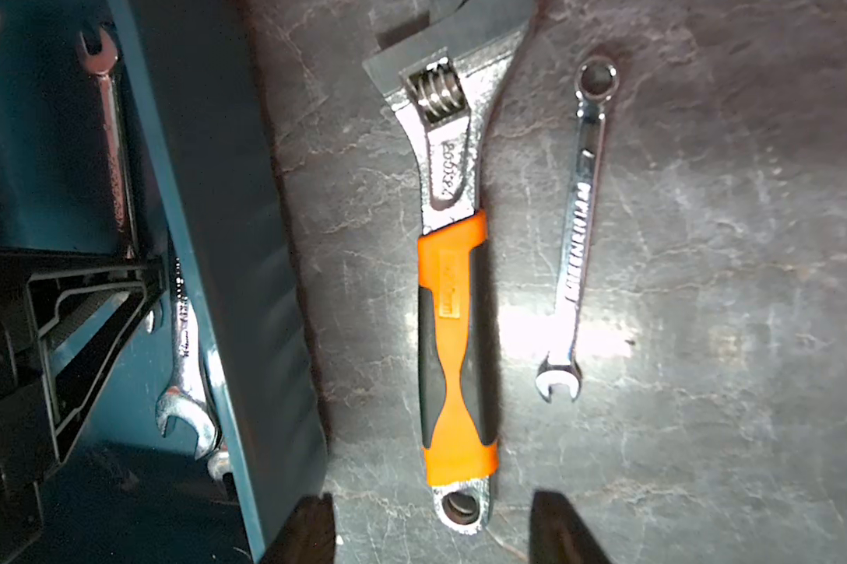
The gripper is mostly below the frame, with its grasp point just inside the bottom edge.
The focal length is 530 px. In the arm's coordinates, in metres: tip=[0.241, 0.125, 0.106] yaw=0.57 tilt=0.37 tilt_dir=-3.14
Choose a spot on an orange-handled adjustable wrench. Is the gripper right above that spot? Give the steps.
Orange-handled adjustable wrench: at (449, 168)
Where the gripper would land: (515, 309)
Offset right in the image ≈ -0.022 m
Offset up in the image ≈ 0.047 m
Image right, in the arm's axes = (cos(yaw), sin(yaw)) = (cos(0.57), sin(0.57)) = (0.842, 0.540)
Image up, in the arm's axes = (-sin(yaw), cos(yaw)) = (-0.540, 0.842)
Move = offset right × image right + offset up × image up = -0.022 × (0.842, 0.540) + 0.047 × (-0.540, 0.842) = (-0.044, 0.028) m
Target = tip + move = (0.241, 0.125) + (-0.044, 0.028) = (0.197, 0.153) m
Length of the move = √((-0.044)² + 0.028²) = 0.052 m
Lined up (within 0.02 m)? 0.052 ≥ 0.02, so no
